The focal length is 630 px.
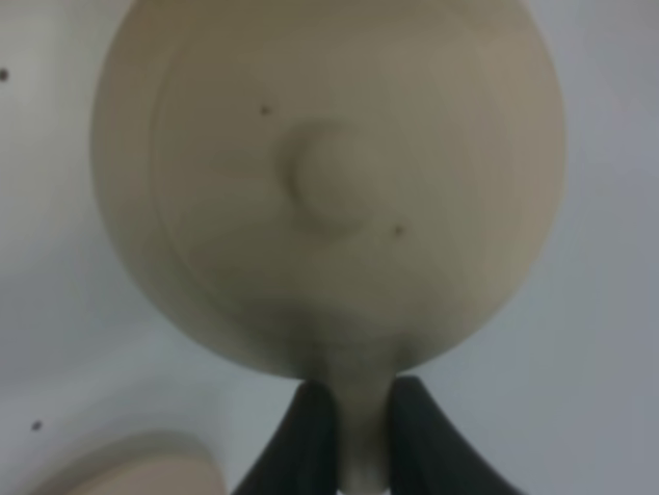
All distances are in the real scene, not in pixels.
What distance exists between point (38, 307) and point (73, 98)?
55mm

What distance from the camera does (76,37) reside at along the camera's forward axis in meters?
0.149

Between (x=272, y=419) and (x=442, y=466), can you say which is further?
(x=272, y=419)

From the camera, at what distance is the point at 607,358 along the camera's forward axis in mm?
367

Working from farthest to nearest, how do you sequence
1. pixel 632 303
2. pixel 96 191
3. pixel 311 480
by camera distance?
pixel 632 303
pixel 96 191
pixel 311 480

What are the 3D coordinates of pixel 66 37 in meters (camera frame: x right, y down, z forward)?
(-0.060, -0.048, 0.147)

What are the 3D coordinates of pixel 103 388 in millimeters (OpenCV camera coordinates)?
(-69, 43, 195)

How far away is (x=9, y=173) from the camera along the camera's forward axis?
0.148 metres

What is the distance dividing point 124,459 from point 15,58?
0.440ft

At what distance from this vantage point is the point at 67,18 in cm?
14.5

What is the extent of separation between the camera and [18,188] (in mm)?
151

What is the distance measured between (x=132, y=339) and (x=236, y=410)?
7.4 centimetres

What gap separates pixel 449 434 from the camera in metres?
0.094

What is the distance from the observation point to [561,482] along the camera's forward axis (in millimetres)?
383

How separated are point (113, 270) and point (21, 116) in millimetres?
52

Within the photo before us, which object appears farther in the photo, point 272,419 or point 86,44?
point 272,419

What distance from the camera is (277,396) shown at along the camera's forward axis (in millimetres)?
277

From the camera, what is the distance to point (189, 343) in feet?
0.718

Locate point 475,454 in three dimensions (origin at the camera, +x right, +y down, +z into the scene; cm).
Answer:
(2.0, 2.8, 8.7)

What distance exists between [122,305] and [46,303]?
2.4 centimetres

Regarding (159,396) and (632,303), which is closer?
(159,396)

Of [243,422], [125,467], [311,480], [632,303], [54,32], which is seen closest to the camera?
[311,480]
